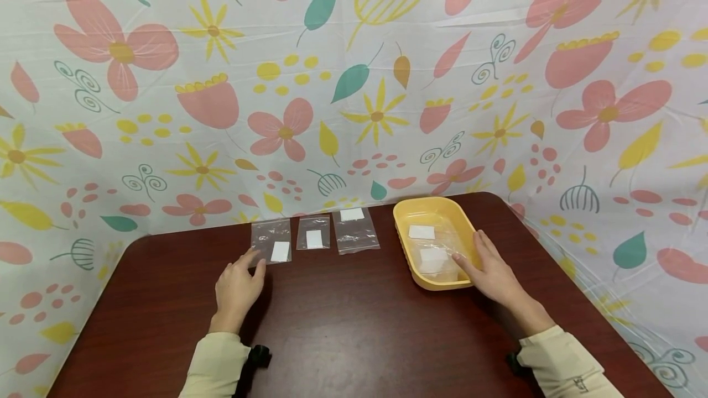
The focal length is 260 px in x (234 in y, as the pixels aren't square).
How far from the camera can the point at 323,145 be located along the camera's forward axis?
54.2cm

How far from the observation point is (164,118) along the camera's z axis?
0.432 metres

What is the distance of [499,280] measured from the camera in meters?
0.451

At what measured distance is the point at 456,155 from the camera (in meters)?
0.602

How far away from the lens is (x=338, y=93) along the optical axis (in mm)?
449

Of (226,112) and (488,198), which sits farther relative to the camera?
(488,198)

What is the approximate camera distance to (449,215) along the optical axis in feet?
2.154

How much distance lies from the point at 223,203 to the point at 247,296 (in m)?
0.274

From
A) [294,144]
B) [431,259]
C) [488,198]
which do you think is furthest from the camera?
[488,198]

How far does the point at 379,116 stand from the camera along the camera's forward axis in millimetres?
481

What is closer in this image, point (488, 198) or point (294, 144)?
point (294, 144)

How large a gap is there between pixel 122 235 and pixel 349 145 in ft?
2.044

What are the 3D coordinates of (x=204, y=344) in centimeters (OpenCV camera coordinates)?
(-21.7, 25.2, 40.8)

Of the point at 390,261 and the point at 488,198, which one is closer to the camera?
the point at 390,261

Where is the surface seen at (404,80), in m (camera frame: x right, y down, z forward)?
(0.096, -0.212, 0.421)

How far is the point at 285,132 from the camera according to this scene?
0.498 metres

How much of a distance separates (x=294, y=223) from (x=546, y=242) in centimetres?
63.3

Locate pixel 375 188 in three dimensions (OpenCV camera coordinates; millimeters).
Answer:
(78, -30, 666)

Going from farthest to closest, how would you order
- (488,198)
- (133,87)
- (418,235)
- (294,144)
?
(488,198) > (418,235) > (294,144) > (133,87)

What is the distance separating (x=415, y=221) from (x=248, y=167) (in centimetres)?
42.5

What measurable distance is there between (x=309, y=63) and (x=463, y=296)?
56.0cm

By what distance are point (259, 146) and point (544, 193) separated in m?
0.648

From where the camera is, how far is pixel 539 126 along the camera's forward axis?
22.28 inches
